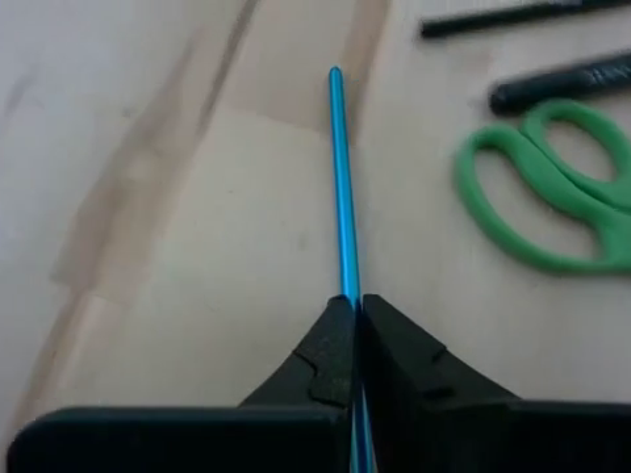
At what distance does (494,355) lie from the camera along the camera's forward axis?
4.40 inches

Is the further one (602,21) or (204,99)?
(602,21)

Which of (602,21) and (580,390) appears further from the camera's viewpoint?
(602,21)

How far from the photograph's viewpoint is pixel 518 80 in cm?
13.5

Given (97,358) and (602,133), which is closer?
(97,358)

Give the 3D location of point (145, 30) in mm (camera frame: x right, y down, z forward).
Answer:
(-54, -66, 135)

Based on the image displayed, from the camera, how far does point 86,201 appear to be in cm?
11.5

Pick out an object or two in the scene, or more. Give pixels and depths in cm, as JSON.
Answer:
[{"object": "thin teal stick", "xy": [342, 184], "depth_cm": 12.2}]

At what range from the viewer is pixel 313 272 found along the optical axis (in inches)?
4.52

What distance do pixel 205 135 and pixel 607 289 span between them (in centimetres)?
12.4

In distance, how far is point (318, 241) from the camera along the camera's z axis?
11.8 centimetres

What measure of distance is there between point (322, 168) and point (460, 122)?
4.7 centimetres

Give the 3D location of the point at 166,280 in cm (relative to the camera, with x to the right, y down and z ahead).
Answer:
(-3.9, 1.1, 11.1)

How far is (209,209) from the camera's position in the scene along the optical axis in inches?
4.64

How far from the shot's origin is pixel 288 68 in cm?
13.5

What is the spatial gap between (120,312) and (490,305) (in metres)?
0.098

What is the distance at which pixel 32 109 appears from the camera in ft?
0.403
